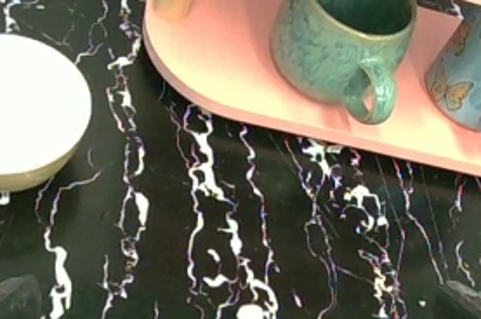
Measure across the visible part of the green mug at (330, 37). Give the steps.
Physical size ≈ 10.0 cm
Endpoints: (277, 21), (402, 59)
Size in pixels = sqrt((402 - 277)^2 + (59 - 21)^2) = 131 px
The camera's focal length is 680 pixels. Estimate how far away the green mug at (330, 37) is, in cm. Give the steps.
Depth = focal length * physical size / size in pixels = 680 * 10.0 / 131 = 51.9 cm
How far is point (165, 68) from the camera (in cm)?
54.0
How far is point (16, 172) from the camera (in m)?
0.42
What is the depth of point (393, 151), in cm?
57.1
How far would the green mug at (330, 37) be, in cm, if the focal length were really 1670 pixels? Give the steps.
Depth = focal length * physical size / size in pixels = 1670 * 10.0 / 131 = 127.5 cm
